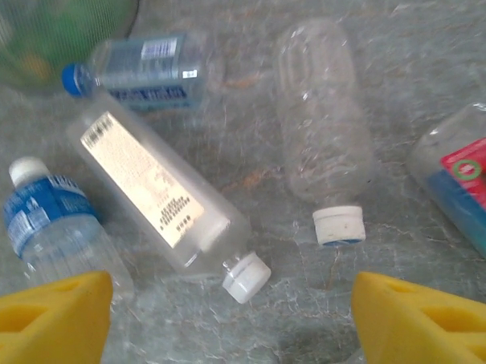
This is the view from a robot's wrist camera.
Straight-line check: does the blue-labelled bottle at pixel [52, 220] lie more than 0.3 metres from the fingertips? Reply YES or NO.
NO
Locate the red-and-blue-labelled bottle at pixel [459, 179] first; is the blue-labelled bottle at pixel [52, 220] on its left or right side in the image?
Left
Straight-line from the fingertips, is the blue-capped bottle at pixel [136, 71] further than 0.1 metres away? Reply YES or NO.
YES
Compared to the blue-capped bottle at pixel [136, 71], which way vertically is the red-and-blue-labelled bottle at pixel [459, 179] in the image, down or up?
Down
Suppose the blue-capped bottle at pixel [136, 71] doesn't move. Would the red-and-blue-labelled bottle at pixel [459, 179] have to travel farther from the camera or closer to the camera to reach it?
Farther
